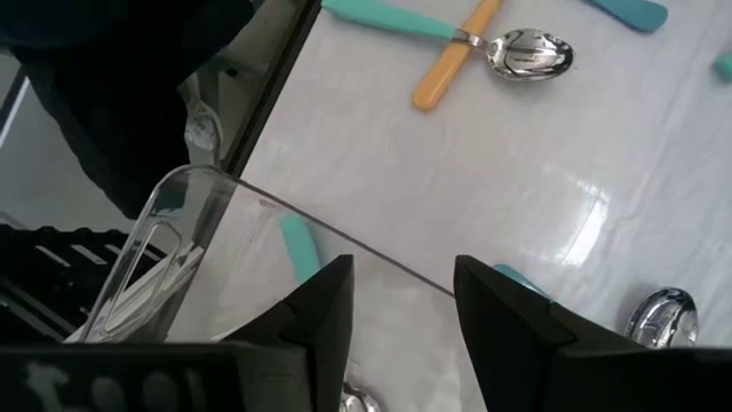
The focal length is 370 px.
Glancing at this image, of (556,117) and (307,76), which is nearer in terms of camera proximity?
(556,117)

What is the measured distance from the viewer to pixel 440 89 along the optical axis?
28.4 centimetres

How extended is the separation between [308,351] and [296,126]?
278mm

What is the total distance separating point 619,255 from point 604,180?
2.08 inches

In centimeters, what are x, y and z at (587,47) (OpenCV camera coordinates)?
(16.2, -11.8, 27.1)

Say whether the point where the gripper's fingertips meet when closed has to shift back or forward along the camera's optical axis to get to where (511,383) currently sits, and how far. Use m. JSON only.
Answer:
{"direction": "back", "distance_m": 0.037}

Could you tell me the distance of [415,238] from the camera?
0.283m

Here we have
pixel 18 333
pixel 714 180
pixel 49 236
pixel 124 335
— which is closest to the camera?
pixel 714 180

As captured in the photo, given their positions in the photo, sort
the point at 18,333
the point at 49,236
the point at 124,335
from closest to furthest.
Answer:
the point at 124,335
the point at 18,333
the point at 49,236

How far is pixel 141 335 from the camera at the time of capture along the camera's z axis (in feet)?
0.978

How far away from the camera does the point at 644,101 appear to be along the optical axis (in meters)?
0.259

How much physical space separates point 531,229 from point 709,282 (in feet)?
0.369

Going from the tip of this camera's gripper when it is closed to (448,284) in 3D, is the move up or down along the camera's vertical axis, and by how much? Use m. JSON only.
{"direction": "down", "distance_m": 0.037}

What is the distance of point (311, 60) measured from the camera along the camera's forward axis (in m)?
0.319

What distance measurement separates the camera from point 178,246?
30.5 centimetres

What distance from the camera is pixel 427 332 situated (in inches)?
10.73

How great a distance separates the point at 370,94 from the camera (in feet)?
0.999

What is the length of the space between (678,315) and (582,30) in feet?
0.684

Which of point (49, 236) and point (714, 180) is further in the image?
point (49, 236)

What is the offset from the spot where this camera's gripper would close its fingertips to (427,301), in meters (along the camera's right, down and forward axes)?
(0.033, 0.050, 0.167)

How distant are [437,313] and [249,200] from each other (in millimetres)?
179

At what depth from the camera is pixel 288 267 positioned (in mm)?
302

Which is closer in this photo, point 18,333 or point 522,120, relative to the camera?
point 522,120

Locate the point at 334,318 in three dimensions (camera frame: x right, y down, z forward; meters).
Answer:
(-0.007, 0.023, 0.076)

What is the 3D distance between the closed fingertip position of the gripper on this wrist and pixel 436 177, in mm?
185

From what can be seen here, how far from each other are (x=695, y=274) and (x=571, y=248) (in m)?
0.076

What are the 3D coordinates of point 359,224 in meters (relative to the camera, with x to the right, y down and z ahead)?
(-0.006, 0.013, 0.294)
